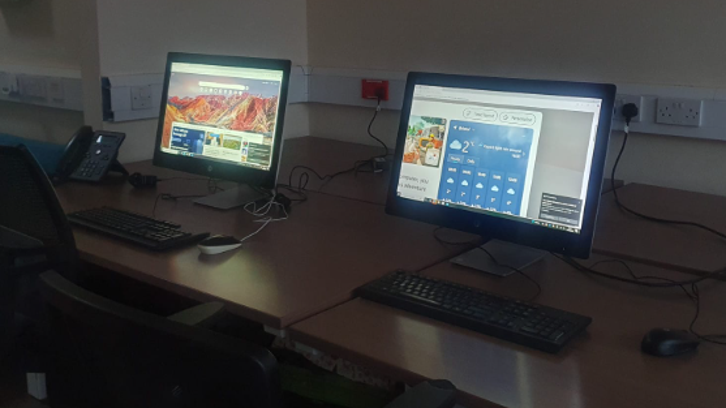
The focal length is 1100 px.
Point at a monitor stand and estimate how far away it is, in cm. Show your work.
Location: (501, 256)
Opposite edges: (451, 260), (545, 253)
Span in pixels = √((545 - 451)² + (260 - 253)²) = 94 px
Physical span ≈ 20.1 cm
Depth = focal length × physical span / span in pixels = 1100 × 20.1 / 94 = 235.2 cm
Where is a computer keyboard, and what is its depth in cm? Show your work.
Location: (479, 310)
Opposite edges: (359, 290), (580, 331)
Span in pixels = √((580 - 359)² + (331 - 290)²) = 225 px
Physical span ≈ 41.8 cm
Depth = focal length × physical span / span in pixels = 1100 × 41.8 / 225 = 204.4 cm
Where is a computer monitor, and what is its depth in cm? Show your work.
Location: (503, 159)
Opposite edges: (396, 146), (602, 170)
Span in pixels = √((602 - 396)² + (170 - 146)²) = 207 px
Physical span ≈ 43.0 cm
Depth = focal length × physical span / span in pixels = 1100 × 43.0 / 207 = 228.5 cm
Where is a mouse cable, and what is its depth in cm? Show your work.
Location: (652, 284)
Opposite edges: (553, 253), (725, 335)
Span in pixels = √((725 - 553)² + (335 - 253)²) = 191 px
Physical span ≈ 37.3 cm
Depth = focal length × physical span / span in pixels = 1100 × 37.3 / 191 = 214.8 cm
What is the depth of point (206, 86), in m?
2.87
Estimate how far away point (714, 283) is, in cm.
220.5
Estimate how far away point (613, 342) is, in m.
1.96
